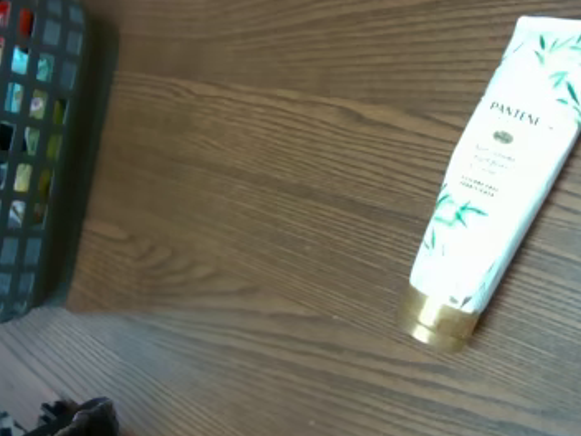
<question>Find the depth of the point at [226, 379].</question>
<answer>Its depth is about 18.5 in.</answer>
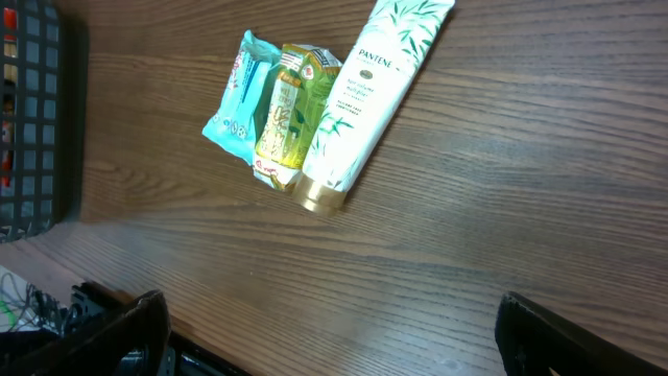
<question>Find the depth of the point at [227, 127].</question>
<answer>Its depth is about 13.8 in.</answer>
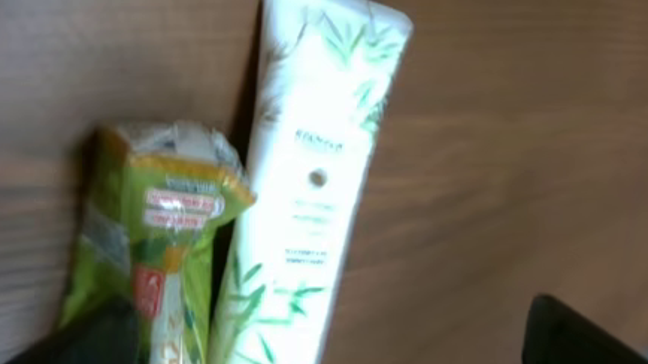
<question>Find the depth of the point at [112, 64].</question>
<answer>Its depth is about 6.8 in.</answer>
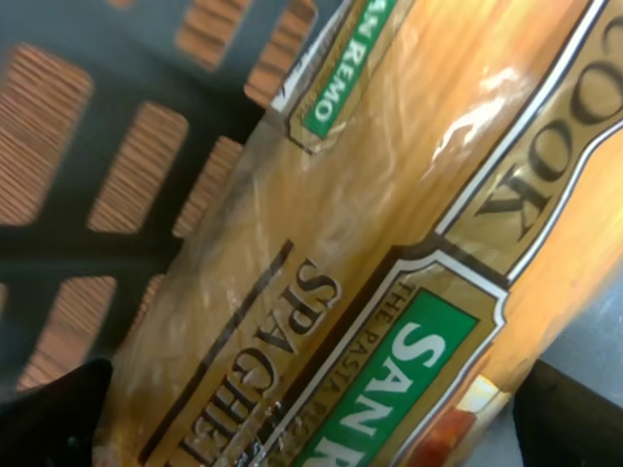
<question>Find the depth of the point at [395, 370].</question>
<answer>Its depth is about 2.7 in.</answer>
